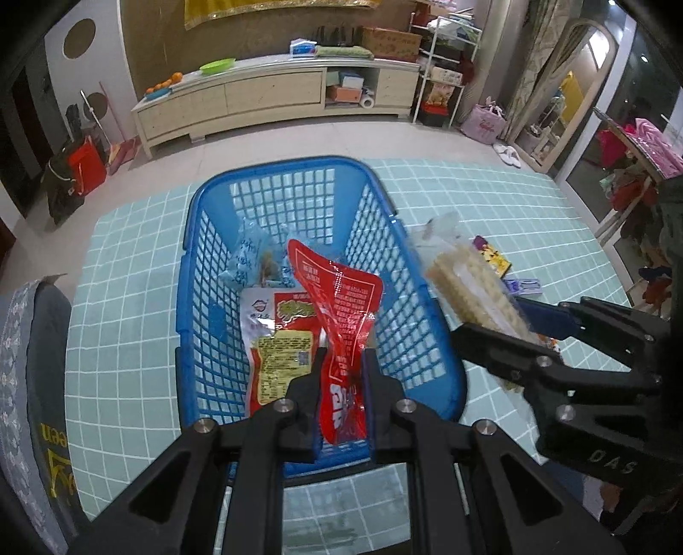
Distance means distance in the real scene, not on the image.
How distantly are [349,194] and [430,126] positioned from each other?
5.162 ft

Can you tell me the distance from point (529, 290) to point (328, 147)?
114.6 cm

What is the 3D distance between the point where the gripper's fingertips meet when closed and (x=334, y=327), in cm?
2.1

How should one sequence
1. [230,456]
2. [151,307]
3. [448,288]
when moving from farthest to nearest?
[151,307] → [448,288] → [230,456]

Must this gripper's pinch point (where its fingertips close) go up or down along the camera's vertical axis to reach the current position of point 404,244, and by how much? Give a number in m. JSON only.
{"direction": "up", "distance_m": 0.065}

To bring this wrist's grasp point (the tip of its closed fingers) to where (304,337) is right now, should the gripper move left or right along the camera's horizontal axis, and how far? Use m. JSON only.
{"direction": "left", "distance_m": 0.037}

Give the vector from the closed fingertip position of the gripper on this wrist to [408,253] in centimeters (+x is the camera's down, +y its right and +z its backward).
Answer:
(-5.8, 4.5, -5.5)

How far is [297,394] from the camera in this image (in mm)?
84

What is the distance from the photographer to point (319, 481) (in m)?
0.110

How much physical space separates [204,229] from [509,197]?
21.00 inches

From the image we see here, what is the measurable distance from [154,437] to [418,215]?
1.511ft

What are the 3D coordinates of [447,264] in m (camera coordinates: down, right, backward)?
(-0.010, 0.047, -0.115)

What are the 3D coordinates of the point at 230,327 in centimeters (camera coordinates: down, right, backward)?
(3.9, -10.9, -23.0)

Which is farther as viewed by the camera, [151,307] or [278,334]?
[151,307]

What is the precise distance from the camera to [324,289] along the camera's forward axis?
12.6cm

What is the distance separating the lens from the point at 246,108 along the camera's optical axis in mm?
1083

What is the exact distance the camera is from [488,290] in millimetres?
117

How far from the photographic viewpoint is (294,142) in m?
1.159

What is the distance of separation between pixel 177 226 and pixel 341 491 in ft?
1.338

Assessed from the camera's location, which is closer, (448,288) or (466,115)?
(448,288)

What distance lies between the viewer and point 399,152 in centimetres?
120.0

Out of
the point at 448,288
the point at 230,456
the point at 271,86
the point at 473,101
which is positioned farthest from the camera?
the point at 473,101

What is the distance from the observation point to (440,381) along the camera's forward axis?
0.500 feet

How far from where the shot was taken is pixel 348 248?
30.1 centimetres

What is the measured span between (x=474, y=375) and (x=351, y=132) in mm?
1361

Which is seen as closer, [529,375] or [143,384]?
[529,375]

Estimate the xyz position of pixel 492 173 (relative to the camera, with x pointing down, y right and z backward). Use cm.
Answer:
(-24.7, 32.2, -47.6)
